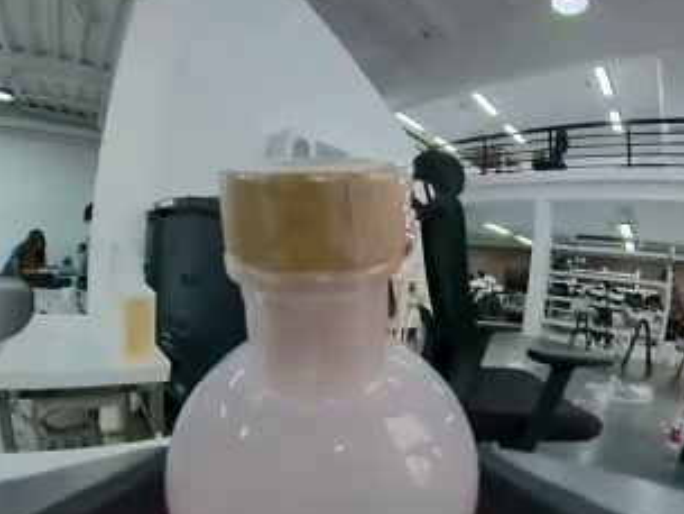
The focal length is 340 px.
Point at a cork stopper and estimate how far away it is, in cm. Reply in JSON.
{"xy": [312, 221], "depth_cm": 5.0}
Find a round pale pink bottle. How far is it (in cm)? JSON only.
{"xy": [324, 472], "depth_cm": 5.4}
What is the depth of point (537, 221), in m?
5.030
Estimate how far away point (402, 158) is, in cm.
388.2
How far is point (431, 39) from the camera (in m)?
5.723
